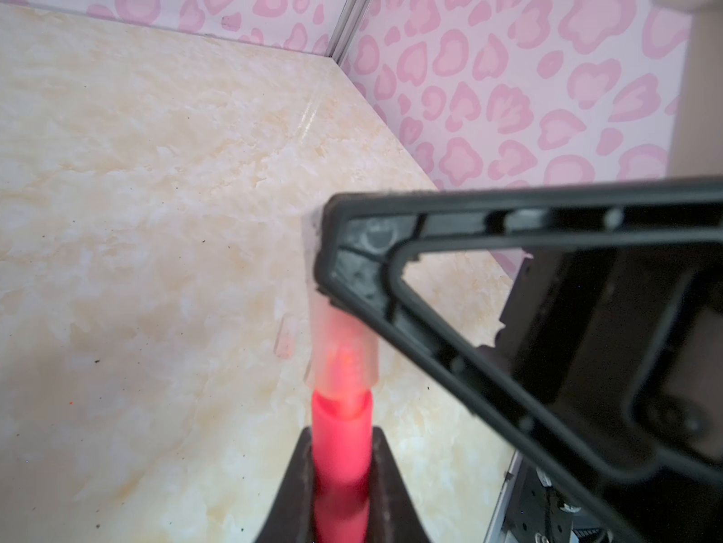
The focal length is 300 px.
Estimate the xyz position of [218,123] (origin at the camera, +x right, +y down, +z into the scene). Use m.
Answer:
(-0.188, -0.180, 0.383)

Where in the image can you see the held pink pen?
(341,441)

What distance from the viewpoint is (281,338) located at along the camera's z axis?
28.4 centimetres

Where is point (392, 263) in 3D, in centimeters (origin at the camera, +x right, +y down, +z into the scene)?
(0.5, -0.1, 5.5)

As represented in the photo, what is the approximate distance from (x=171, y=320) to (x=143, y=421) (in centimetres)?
7.2

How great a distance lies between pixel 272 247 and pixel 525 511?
374mm

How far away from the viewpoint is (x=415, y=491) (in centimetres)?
28.6

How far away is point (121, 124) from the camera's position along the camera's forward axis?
30.4 centimetres

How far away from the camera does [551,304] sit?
0.08 metres

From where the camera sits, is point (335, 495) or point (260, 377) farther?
point (260, 377)

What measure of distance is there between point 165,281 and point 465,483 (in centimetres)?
34.3

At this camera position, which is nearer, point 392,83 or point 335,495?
point 335,495

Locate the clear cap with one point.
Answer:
(343,358)

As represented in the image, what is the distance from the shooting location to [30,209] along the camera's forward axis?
0.22m

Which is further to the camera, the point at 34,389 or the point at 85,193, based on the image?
the point at 85,193

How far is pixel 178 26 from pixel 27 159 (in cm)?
35.0

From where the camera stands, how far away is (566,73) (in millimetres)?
513

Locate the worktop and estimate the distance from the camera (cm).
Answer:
(105, 188), 26.3 cm

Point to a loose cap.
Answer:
[285, 338]

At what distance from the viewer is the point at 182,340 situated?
0.780 feet

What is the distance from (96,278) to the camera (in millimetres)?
225
